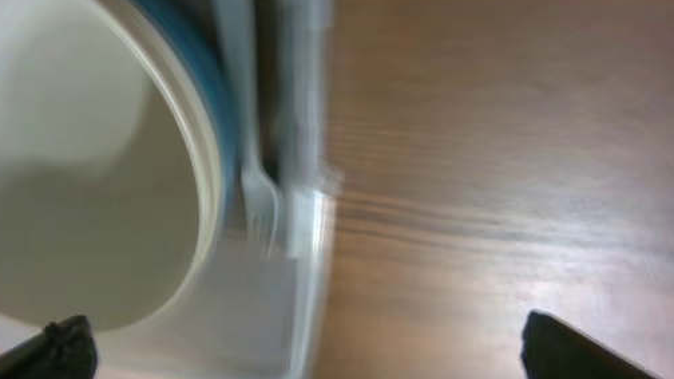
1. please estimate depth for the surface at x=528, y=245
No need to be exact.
25 centimeters
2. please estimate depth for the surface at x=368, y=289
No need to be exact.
28 centimeters
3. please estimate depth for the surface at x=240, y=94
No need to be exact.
22 centimeters
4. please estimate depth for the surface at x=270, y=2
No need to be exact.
21 centimeters
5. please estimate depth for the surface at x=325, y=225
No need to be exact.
26 centimeters
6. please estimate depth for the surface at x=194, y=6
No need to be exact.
21 centimeters
